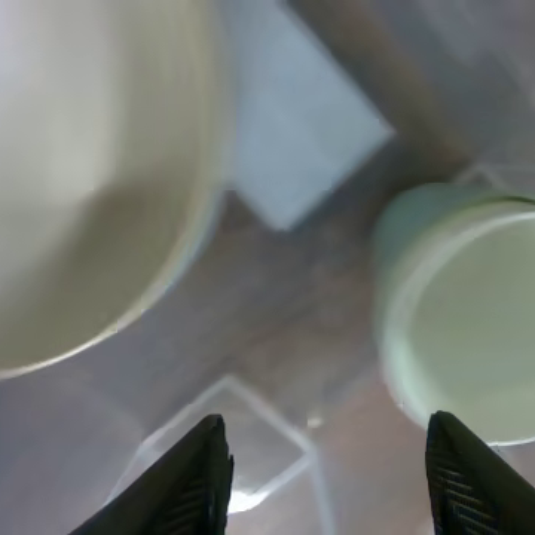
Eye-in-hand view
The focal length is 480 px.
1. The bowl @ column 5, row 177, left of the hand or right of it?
left
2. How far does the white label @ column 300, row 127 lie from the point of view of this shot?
0.220 m
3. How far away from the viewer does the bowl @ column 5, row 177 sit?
0.198 m
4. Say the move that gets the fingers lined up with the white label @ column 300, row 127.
0.014 m left, 0.033 m up
